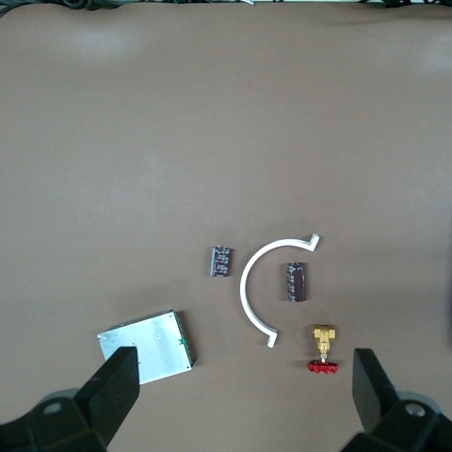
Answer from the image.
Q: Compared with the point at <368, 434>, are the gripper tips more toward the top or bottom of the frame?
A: Top
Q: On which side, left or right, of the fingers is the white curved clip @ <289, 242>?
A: Right
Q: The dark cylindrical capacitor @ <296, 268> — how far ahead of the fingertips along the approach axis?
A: 16.6 in
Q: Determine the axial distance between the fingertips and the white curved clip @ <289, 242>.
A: 16.9 in
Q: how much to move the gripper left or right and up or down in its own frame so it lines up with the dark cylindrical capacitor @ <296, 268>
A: Right by 2.1 in and down by 1.5 in
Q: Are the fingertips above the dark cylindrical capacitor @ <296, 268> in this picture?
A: No
